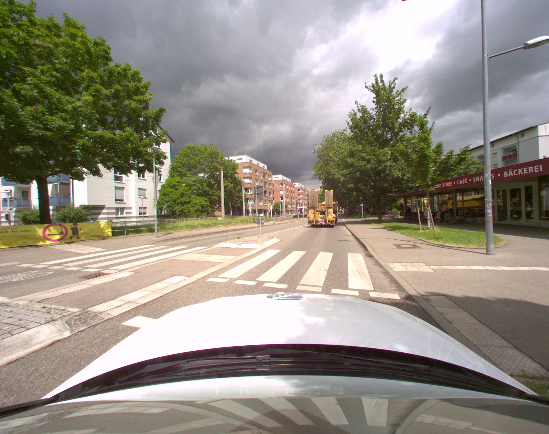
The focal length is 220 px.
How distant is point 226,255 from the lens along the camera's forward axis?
7.92m

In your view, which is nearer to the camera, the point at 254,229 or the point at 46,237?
the point at 46,237

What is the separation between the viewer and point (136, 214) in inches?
1265

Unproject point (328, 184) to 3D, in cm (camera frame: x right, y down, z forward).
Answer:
(1206, -720, 4812)

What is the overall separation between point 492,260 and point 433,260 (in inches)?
55.2

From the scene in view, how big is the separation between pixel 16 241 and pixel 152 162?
28.6ft

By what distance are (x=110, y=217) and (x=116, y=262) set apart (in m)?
26.8

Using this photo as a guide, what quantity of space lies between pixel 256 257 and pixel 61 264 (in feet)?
20.3

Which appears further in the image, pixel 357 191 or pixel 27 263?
pixel 357 191

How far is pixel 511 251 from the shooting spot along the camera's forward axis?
677cm

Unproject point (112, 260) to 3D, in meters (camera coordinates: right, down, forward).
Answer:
(-5.51, 1.45, 7.78)

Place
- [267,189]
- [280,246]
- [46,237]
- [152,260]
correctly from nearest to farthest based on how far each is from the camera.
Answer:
[152,260] < [280,246] < [46,237] < [267,189]

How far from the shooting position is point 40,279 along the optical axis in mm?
5765

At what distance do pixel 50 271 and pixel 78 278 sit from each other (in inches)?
65.6

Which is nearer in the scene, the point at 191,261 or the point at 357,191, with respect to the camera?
the point at 191,261

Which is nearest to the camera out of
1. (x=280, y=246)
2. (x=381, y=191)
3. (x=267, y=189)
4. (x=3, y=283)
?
(x=3, y=283)

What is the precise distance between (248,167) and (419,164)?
49.7m

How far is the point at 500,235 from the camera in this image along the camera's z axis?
34.4 ft

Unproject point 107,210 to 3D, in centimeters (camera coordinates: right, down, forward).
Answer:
(-2117, -91, 2881)

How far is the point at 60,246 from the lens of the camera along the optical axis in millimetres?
10517

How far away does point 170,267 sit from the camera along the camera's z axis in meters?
6.49

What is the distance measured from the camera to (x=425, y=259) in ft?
20.9

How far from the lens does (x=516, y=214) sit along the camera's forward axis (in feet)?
50.7
